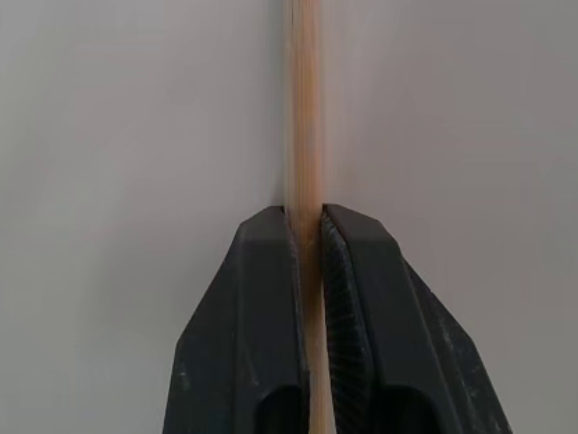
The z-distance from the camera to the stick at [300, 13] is 100 mm.
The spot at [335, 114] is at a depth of 102 mm.
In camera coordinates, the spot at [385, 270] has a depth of 74 mm.
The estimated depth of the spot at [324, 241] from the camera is 91 mm.
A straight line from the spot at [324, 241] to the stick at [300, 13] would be 42 mm long.
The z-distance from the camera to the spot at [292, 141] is 101 mm.
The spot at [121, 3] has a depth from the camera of 102 mm.
